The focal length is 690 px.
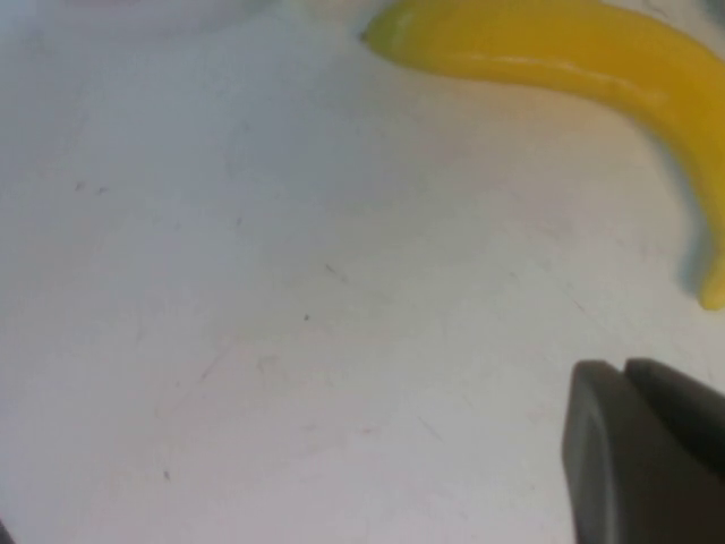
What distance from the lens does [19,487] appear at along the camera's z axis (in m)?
0.316

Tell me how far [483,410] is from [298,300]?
9.6 centimetres

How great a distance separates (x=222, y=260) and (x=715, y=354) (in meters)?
0.219

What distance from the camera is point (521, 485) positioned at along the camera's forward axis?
0.943 ft

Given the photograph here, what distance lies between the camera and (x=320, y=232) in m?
0.321

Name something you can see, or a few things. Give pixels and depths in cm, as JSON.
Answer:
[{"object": "curved banana", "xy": [566, 51], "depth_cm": 30.4}]

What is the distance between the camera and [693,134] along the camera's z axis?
0.283 metres

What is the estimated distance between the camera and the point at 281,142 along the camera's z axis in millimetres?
333

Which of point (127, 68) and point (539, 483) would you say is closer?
point (539, 483)

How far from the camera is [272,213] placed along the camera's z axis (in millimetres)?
325

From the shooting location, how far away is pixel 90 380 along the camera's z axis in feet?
1.052

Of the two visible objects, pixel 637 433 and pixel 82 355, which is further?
pixel 82 355

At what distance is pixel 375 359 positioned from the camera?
12.01 inches

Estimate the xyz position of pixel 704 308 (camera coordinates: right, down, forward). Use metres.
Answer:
(0.144, 0.009, 0.291)

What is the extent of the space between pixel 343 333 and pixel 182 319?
0.251ft

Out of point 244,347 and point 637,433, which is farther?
point 244,347

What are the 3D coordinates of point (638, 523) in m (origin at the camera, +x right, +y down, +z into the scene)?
(0.028, 0.023, 0.069)

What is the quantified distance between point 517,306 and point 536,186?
5.6 cm
